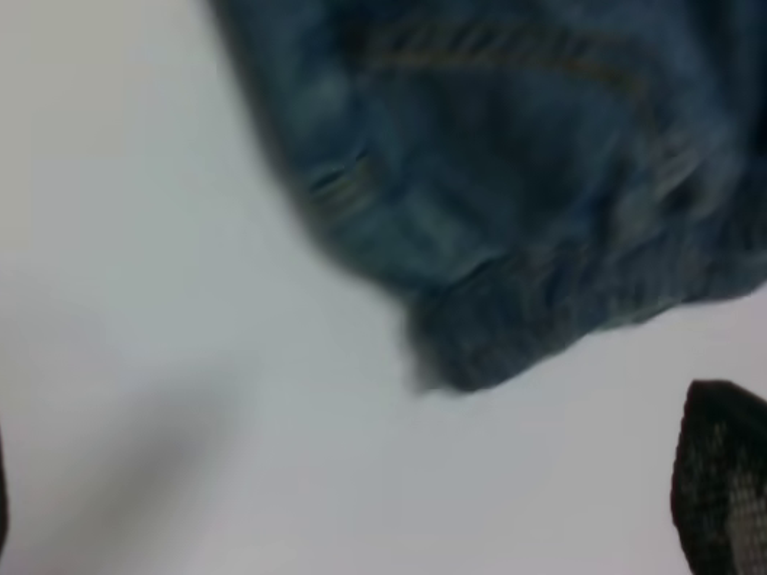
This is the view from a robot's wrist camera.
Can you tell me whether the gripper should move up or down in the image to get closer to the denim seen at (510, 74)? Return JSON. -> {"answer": "up"}
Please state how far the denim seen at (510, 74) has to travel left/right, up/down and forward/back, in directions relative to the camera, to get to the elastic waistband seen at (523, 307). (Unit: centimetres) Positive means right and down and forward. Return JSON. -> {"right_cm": 1.5, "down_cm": 5.8, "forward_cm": 5.2}
